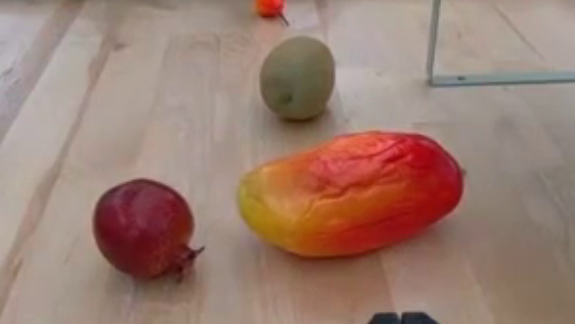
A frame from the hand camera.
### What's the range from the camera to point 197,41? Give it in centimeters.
60 cm

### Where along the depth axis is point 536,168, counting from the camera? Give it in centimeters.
40 cm

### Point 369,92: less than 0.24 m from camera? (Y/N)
N

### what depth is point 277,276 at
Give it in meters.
0.32 m

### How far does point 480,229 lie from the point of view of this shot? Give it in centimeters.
35 cm

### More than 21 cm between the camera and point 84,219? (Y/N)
Y

